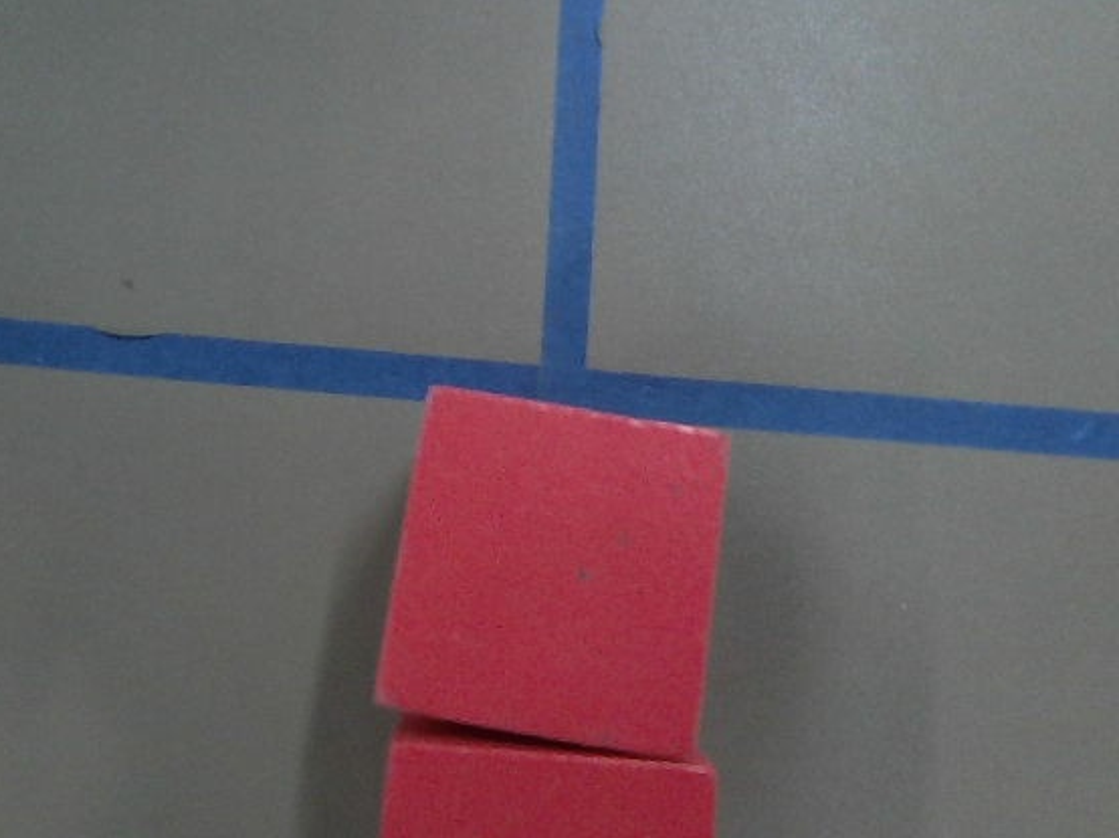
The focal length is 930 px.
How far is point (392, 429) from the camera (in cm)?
20.0
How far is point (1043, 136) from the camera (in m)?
0.209
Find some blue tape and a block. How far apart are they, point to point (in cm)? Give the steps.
Blue tape: at (568, 273), depth ≈ 20.5 cm
Block: at (556, 580), depth ≈ 14.6 cm
Gap in the image plane ≈ 5.5 cm
Depth gap = 20.5 − 14.6 = 5.9 cm
Straight-line distance = √(gap in the image plane² + depth gap²) = √(5.5² + 5.9²) = 8.1 cm
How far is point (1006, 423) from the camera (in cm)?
19.8
